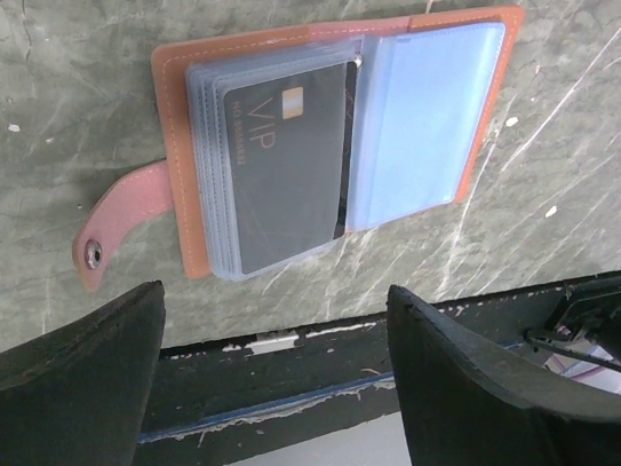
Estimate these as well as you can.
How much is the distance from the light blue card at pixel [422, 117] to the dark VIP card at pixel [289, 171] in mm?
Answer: 69mm
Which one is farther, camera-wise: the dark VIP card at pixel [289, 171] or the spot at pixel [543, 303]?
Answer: the spot at pixel [543, 303]
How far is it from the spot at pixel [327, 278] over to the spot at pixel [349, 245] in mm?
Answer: 23mm
